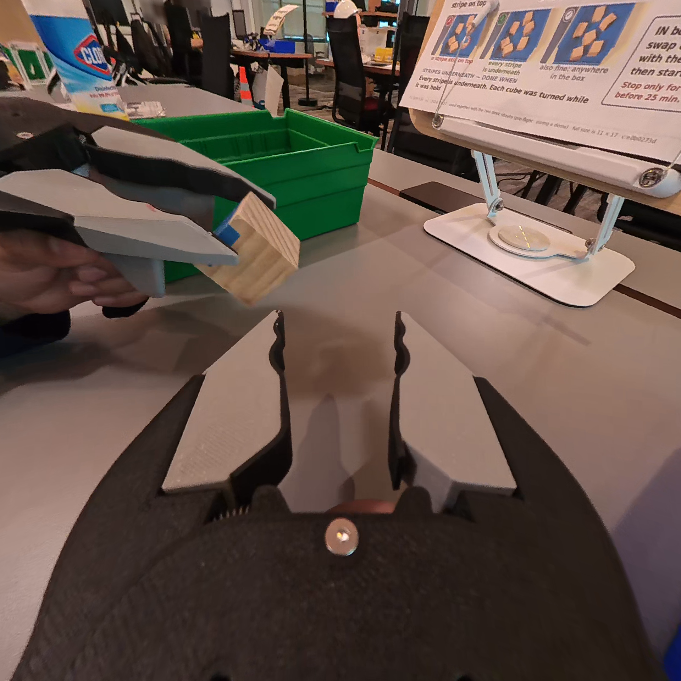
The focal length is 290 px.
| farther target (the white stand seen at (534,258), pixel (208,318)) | The white stand seen at (534,258) |
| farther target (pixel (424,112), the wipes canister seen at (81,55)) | The wipes canister seen at (81,55) |
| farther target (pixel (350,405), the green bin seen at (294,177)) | The green bin seen at (294,177) |
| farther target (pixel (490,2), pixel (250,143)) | Pixel (250,143) |
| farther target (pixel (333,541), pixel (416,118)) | Pixel (416,118) |
